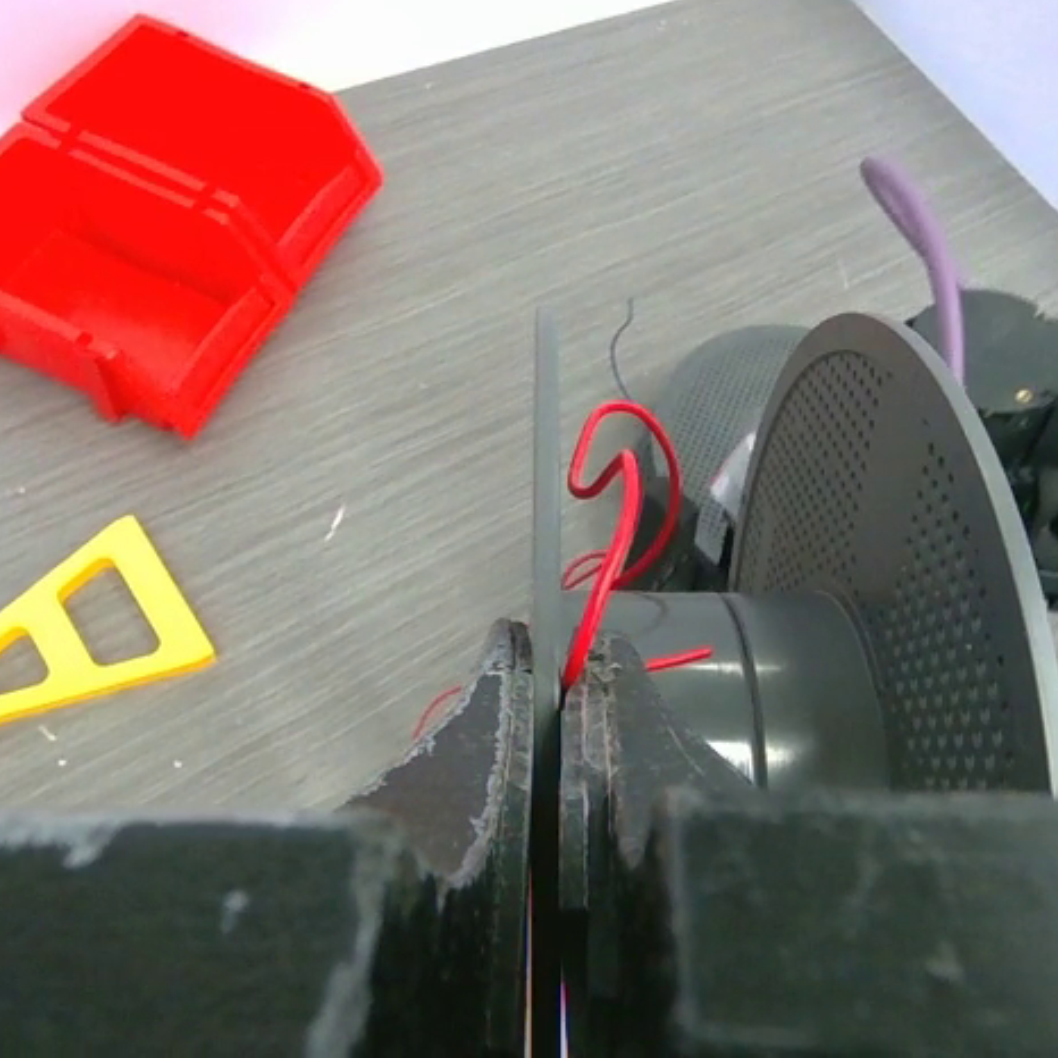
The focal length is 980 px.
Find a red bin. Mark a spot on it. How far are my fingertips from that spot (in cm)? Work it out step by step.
Where the fingertips would meet: pixel (562, 636), depth: about 14.9 cm
Red bin: pixel (126, 239), depth: about 62.0 cm
Ahead = object depth - fingertip depth = 62.0 - 14.9 = 47.1 cm
Right of the fingertips: about -28.7 cm
Down from the fingertips: about -19.4 cm
Straight-line distance = sqrt(ahead^2 + right^2 + down^2) = sqrt(47.1^2 + (-28.7)^2 + (-19.4)^2) = 58.5 cm
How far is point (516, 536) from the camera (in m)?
0.602
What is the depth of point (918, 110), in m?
0.872
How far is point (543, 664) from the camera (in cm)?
11.9
